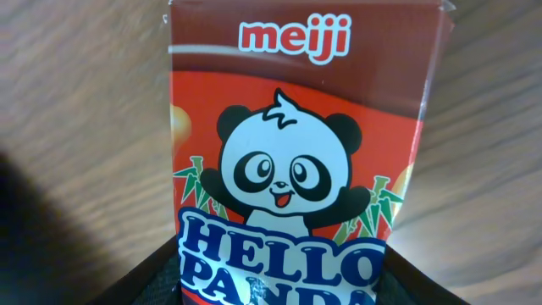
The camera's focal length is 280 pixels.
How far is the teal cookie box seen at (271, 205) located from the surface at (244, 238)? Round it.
I don't see a teal cookie box.
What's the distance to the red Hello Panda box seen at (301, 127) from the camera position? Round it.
6 centimetres.
